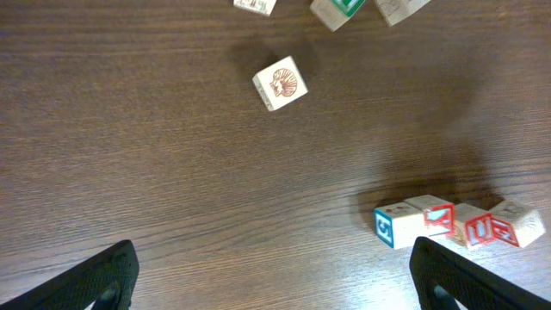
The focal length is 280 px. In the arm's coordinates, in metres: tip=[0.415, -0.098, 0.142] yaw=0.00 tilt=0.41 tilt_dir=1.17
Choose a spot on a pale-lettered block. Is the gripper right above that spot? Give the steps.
Pale-lettered block: pixel (399, 219)
Where the gripper would land: (246, 180)
Error right in the picture ≈ 0.128 m
Error up in the picture ≈ -0.030 m
Picture right, in the arm's axes = (cos(yaw), sin(yaw)) = (cos(0.00), sin(0.00)) = (1.000, 0.000)
Picture up, in the arm's axes = (-sin(yaw), cos(yaw)) = (0.000, 1.000)
Move = error right · picture right + error up · picture up = 0.128 · (1.000, 0.000) + (-0.030) · (0.000, 1.000) = (0.128, -0.030) m
Goal = tip + move = (0.415, -0.098) + (0.128, -0.030) = (0.543, -0.128) m
Length of the move = √(0.128² + (-0.030)²) = 0.131 m
Lined up (within 0.02 m)? 0.131 ≥ 0.02, so no
